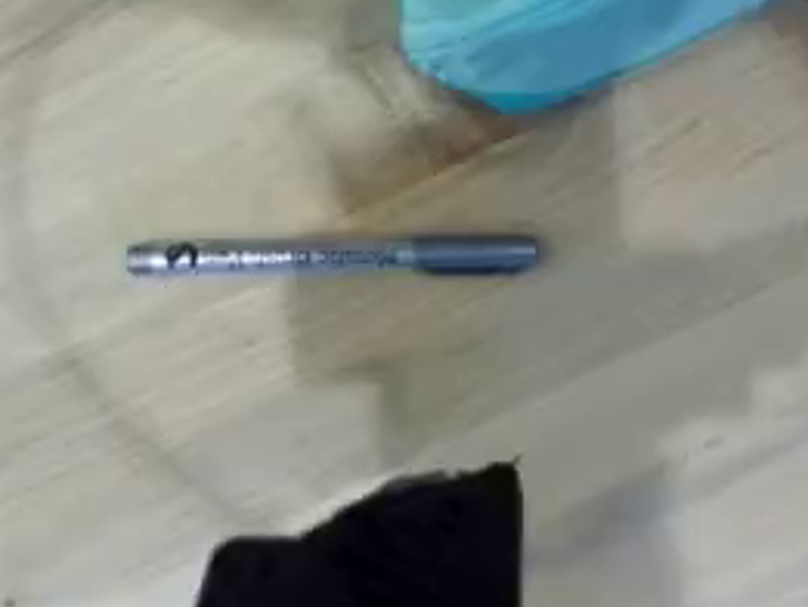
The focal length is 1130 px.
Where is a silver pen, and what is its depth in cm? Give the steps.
Position in the image: (332, 258)
Edges: (128, 256), (543, 253)
Apparent span = sqrt((543 - 128)^2 + (256 - 253)^2) = 415 px
Physical span: about 14.4 cm
Depth = focal length * physical span / apparent span = 1130 * 14.4 / 415 = 39.2 cm
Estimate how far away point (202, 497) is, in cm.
41.9
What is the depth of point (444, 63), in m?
0.352
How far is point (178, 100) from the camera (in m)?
0.383
